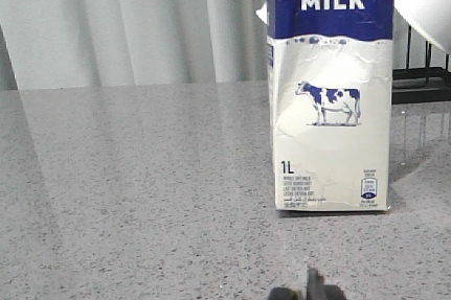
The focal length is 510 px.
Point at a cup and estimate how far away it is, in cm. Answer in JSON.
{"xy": [442, 6], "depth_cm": 52.1}
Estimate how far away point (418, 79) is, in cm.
67.9
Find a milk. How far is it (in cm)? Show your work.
Location: (330, 23)
Endpoints: (269, 93), (390, 93)
Apparent size = 390 - 269 = 121 px
Physical size ≈ 7.2 cm
Depth = focal length × physical size / apparent size = 510 × 7.2 / 121 = 30.3 cm
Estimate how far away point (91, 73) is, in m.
0.76
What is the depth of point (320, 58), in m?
0.30
